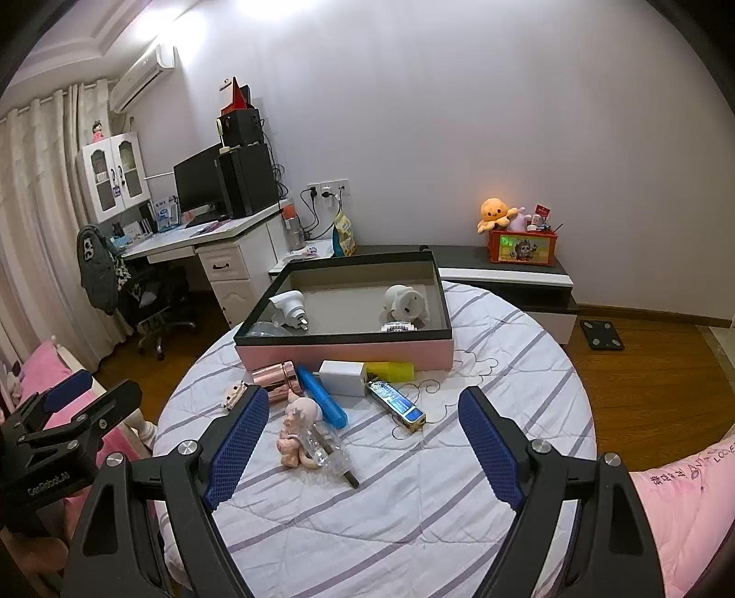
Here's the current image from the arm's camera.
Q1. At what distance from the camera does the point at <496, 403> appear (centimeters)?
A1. It's about 27 cm away.

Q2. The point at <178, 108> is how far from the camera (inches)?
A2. The depth is 51 in.

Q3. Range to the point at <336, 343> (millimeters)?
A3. Looks like 328 mm.

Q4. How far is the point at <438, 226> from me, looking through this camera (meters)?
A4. It's about 1.40 m away.

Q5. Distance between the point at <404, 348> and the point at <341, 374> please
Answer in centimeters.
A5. Estimated: 8 cm.

